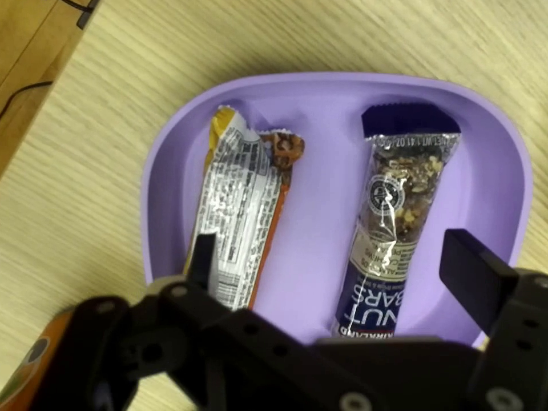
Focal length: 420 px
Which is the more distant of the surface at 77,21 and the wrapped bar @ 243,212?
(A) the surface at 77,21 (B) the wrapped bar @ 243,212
A
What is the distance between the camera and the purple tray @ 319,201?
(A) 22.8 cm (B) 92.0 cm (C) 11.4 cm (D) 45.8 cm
A
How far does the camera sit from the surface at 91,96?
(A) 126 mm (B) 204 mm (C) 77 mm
B
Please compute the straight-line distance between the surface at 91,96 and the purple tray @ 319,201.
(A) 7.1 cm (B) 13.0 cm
B
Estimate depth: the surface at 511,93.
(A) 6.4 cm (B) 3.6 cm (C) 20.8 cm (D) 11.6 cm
C
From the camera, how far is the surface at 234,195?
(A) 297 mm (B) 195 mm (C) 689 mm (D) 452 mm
B
